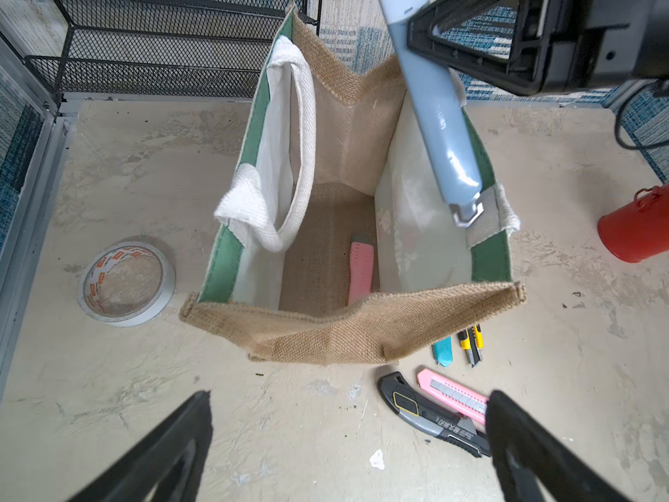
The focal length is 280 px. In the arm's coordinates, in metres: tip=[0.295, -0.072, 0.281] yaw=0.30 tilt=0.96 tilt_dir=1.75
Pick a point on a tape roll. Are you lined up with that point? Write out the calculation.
Tape roll: pixel (128, 249)
Going straight down, the gripper lands at: (312, 400)
Gap right in the image ≈ -0.234 m
Gap up in the image ≈ 0.153 m
Image right, in the arm's axes = (cos(yaw), sin(yaw)) = (cos(0.30), sin(0.30)) = (0.955, 0.296)
Image up, in the arm's axes = (-sin(yaw), cos(yaw)) = (-0.296, 0.955)
Move = gap right × image right + gap up × image up = -0.234 × (0.955, 0.296) + 0.153 × (-0.296, 0.955) = (-0.269, 0.077) m
New position = tip + move = (0.295, -0.072) + (-0.269, 0.077) = (0.026, 0.005) m
Length of the move = √((-0.269)² + 0.077²) = 0.280 m
Lined up (within 0.02 m)? 0.280 ≥ 0.02, so no
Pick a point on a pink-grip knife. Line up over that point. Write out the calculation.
Pink-grip knife: pixel (451, 394)
Going straight down, the gripper lands at: (312, 400)
Gap right in the image ≈ 0.174 m
Gap up in the image ≈ 0.006 m
Image right, in the arm's axes = (cos(yaw), sin(yaw)) = (cos(0.30), sin(0.30)) = (0.955, 0.296)
Image up, in the arm's axes = (-sin(yaw), cos(yaw)) = (-0.296, 0.955)
Move = gap right × image right + gap up × image up = 0.174 × (0.955, 0.296) + 0.006 × (-0.296, 0.955) = (0.164, 0.057) m
New position = tip + move = (0.295, -0.072) + (0.164, 0.057) = (0.459, -0.015) m
Length of the move = √(0.164² + 0.057²) = 0.174 m
Lined up already (within 0.02 m)? 0.174 ≥ 0.02, so no
